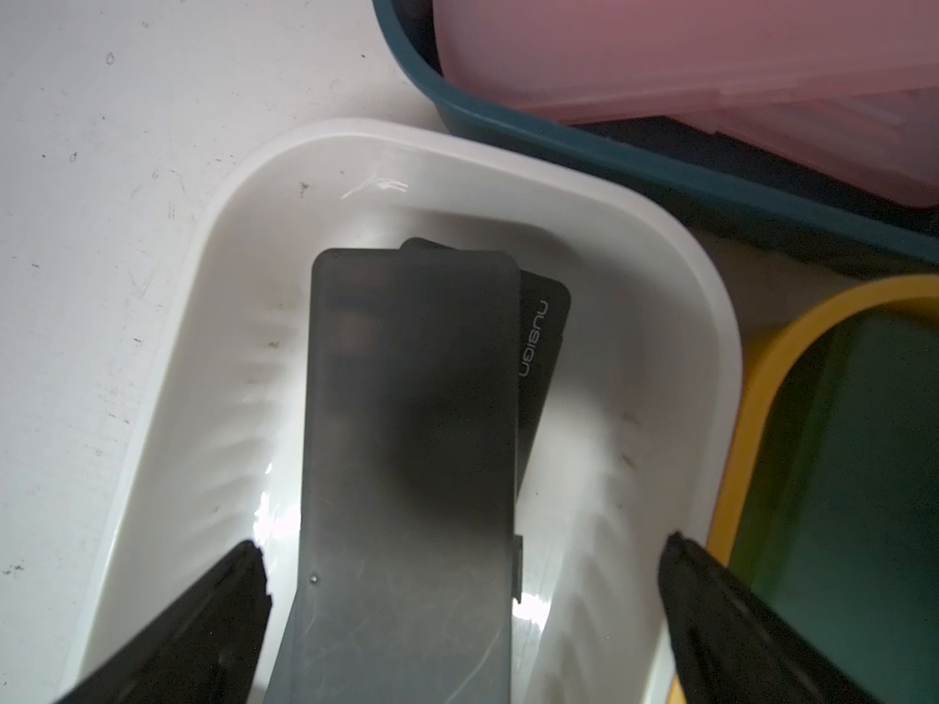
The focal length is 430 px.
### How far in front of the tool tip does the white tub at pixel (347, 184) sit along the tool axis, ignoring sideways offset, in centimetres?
Approximately 8.9 centimetres.

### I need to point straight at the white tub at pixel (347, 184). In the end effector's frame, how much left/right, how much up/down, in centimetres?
4.1 centimetres to the left; 6.0 centimetres up.

